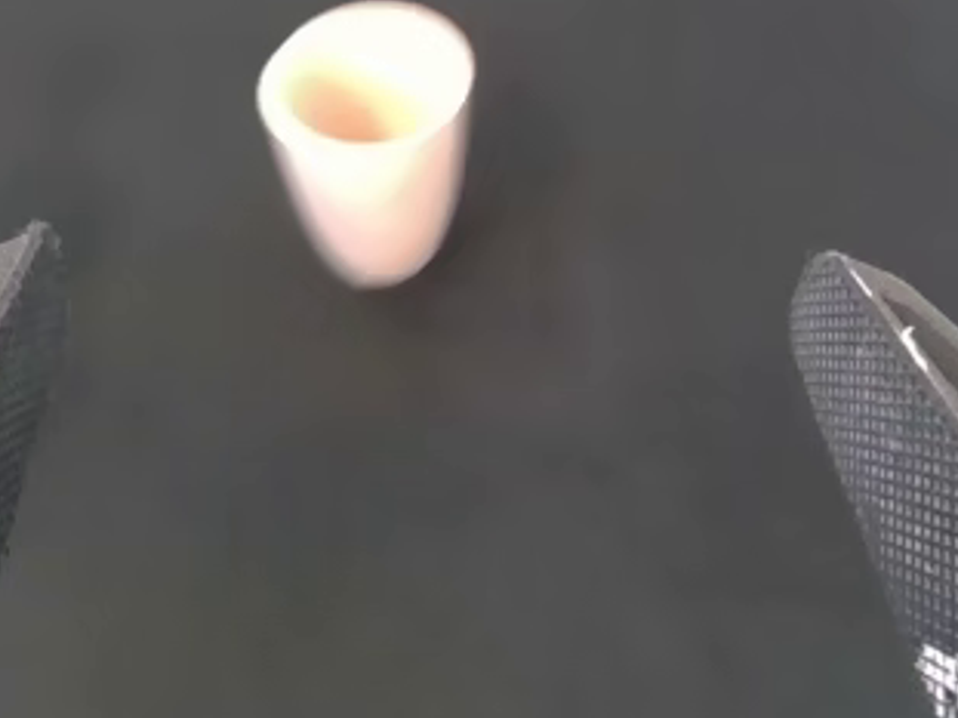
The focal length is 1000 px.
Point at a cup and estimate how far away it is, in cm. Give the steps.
Pixel: (371, 75)
Endpoints: (342, 279), (375, 0)
Apparent size = sqrt((375 - 342)^2 + (279 - 0)^2) = 281 px
True size ≈ 12.1 cm
Distance from the camera = focal length * true size / apparent size = 1000 * 12.1 / 281 = 43.1 cm
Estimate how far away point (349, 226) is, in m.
0.414
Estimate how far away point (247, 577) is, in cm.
39.7
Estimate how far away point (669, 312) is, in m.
0.444
